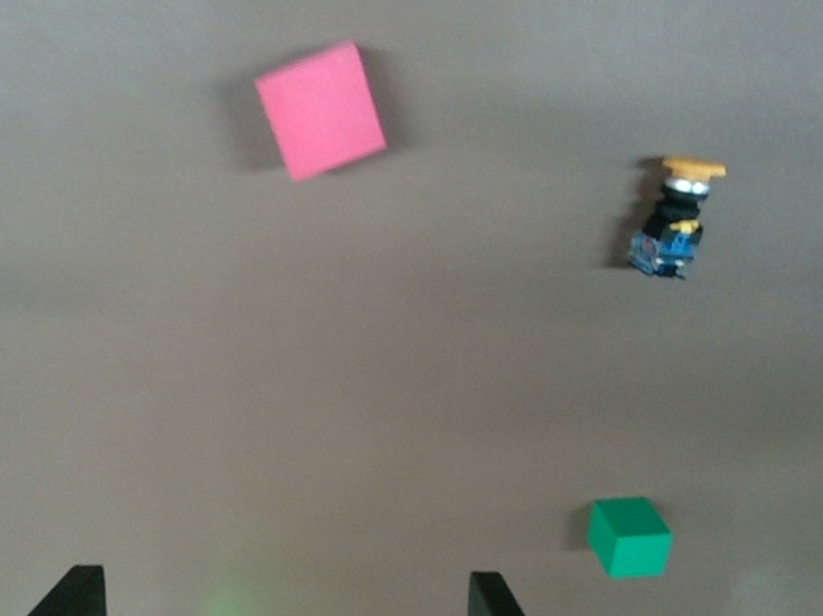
In this image, is the green cube narrower than 3 cm?
A. Yes B. No
Answer: B. No
What's the z-distance of the green cube from the camera?
A. 53.4 cm B. 26.1 cm
Answer: A. 53.4 cm
